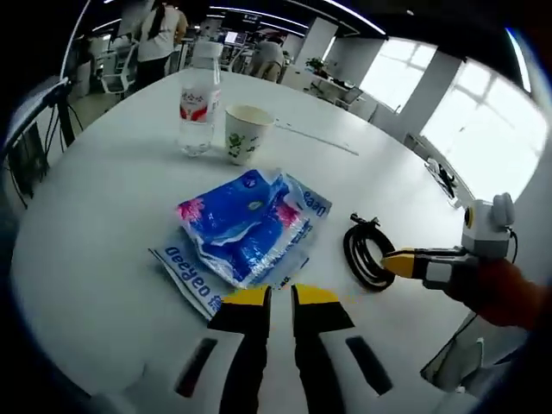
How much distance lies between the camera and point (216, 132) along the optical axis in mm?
322

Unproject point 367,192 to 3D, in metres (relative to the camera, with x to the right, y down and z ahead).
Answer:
(0.192, -0.029, 0.375)

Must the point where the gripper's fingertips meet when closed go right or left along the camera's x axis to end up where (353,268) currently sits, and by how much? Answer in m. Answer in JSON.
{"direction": "right", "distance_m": 0.099}

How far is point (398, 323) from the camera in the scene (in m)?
0.187

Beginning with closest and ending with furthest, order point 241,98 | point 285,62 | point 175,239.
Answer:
point 175,239 < point 241,98 < point 285,62

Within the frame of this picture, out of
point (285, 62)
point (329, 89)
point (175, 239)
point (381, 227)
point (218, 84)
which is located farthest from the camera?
point (329, 89)

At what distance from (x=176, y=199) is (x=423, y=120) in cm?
319.3

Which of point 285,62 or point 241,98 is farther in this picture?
point 285,62

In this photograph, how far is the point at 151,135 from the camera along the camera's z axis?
0.841ft

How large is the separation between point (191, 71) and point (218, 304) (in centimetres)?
26.5

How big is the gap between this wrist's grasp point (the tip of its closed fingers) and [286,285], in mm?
71

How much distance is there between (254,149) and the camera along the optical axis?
0.856 ft

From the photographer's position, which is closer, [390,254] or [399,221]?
[390,254]

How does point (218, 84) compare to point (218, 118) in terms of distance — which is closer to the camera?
point (218, 84)

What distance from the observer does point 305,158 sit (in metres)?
0.366

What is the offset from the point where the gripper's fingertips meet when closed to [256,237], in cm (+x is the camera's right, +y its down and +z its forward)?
(-2.4, -1.7, 6.4)

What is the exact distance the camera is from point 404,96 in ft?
7.499

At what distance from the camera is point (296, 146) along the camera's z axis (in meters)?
0.388

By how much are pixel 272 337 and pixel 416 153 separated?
95.13 inches

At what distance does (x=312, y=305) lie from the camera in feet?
0.257

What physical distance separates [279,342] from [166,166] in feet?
0.884

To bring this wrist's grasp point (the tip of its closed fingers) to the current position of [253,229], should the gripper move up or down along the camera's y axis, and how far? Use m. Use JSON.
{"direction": "up", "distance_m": 0.025}

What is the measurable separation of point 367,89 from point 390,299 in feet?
14.898

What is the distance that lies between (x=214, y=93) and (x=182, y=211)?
0.156 m

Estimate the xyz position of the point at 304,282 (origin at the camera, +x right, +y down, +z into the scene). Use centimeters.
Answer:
(2.5, 8.7, 19.3)

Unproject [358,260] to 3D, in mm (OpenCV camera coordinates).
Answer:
(106, 75, 229)

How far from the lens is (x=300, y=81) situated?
8.486ft
